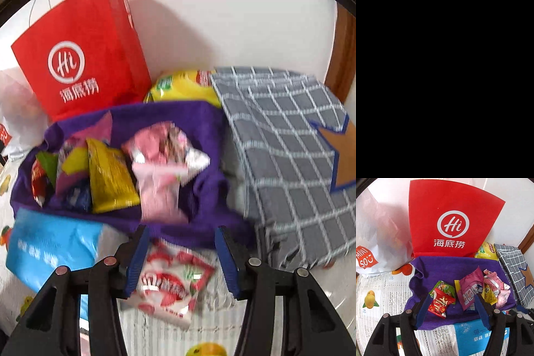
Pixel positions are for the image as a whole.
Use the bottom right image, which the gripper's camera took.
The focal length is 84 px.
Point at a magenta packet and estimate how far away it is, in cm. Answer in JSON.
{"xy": [470, 287], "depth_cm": 20.8}
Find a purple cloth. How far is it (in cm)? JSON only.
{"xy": [448, 267], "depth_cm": 29.9}
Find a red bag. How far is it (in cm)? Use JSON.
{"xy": [451, 219], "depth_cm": 18.0}
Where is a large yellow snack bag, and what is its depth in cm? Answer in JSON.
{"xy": [486, 251], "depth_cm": 34.6}
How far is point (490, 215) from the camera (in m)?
0.171
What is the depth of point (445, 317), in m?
0.198
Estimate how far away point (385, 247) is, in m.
0.158
